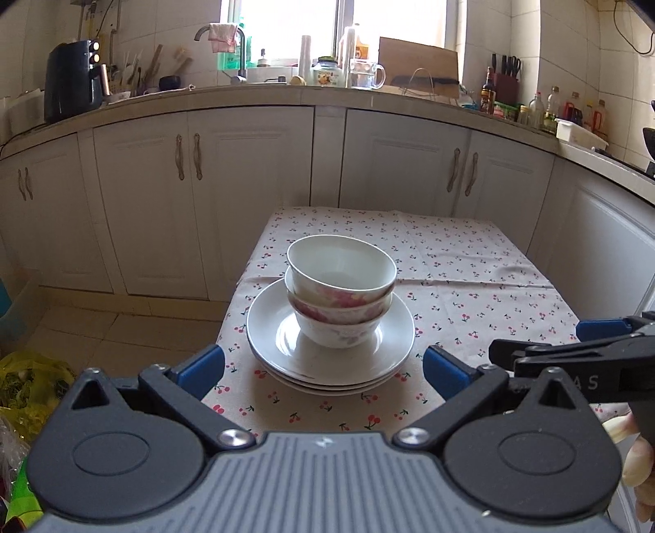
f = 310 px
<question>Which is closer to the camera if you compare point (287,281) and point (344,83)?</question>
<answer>point (287,281)</answer>
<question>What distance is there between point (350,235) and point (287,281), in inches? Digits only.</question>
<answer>13.2</answer>
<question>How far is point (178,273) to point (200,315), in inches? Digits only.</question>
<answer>7.8</answer>
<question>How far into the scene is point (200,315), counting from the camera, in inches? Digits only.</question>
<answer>44.4</answer>
